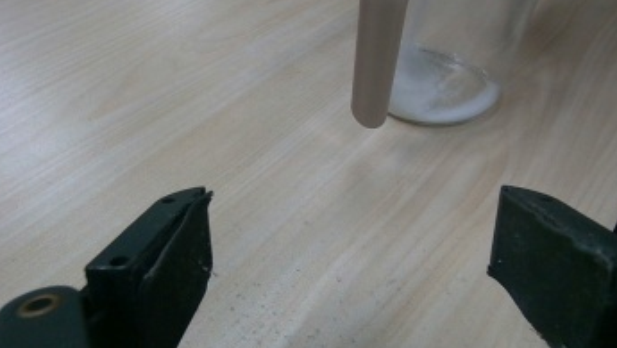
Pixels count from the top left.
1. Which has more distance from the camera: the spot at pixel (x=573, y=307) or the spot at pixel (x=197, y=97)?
spot at pixel (x=197, y=97)
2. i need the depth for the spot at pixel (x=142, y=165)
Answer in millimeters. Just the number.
192
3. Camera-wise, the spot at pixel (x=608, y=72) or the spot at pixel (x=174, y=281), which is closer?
spot at pixel (x=174, y=281)
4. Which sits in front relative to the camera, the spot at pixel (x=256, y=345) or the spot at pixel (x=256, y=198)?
spot at pixel (x=256, y=345)
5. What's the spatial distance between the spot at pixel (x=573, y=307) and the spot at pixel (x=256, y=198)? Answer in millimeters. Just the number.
130
